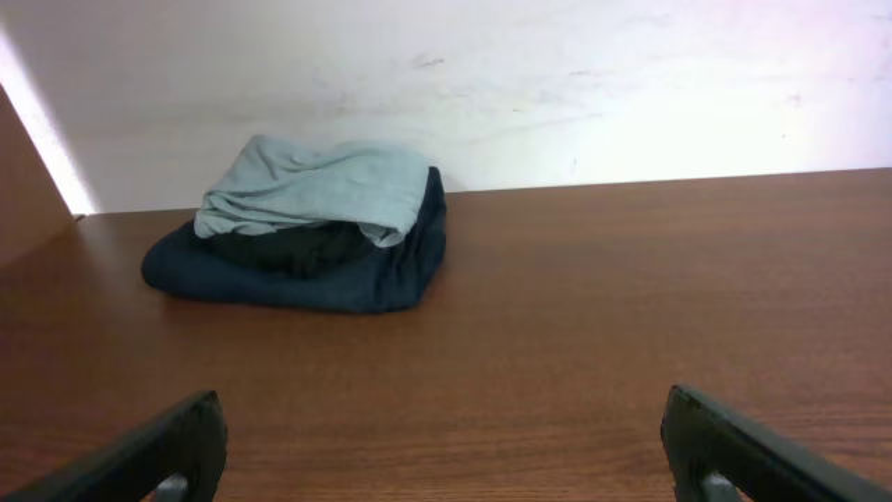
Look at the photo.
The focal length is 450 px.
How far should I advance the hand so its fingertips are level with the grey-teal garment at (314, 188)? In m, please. 0.35 m
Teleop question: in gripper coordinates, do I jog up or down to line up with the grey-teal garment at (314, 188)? down
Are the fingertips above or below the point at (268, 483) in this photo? above
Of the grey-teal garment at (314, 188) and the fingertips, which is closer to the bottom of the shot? the fingertips
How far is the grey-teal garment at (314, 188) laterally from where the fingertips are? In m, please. 0.13 m left
